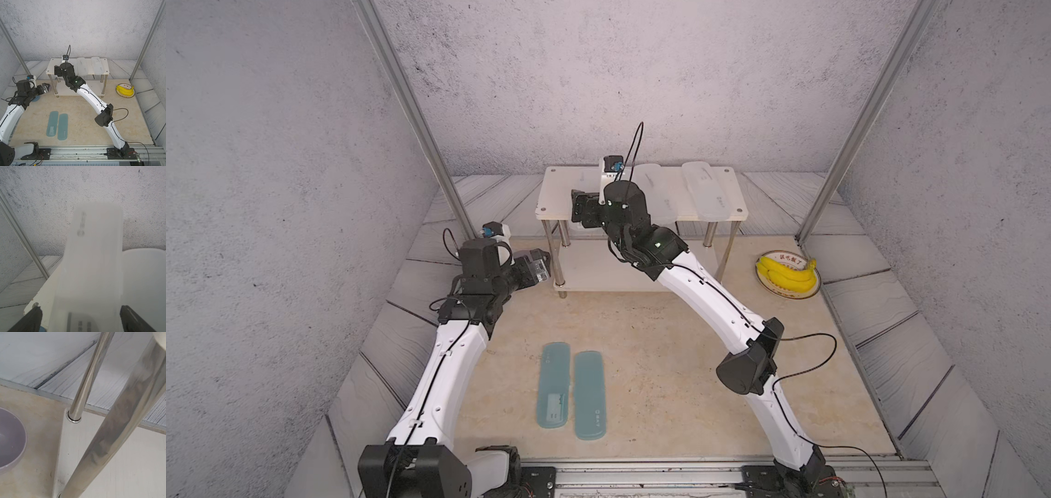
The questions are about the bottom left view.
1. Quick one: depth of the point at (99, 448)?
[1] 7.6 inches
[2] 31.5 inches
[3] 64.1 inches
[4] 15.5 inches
1
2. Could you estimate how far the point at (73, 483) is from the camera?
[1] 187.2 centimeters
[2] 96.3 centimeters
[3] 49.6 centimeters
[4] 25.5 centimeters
4
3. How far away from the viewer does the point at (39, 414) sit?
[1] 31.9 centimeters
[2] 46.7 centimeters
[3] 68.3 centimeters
2
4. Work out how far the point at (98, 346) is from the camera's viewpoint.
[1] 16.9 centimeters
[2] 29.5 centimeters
2
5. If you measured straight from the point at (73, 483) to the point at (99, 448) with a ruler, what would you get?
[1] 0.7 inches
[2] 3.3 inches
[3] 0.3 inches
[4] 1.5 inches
2
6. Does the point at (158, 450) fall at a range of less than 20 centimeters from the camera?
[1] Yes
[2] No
2
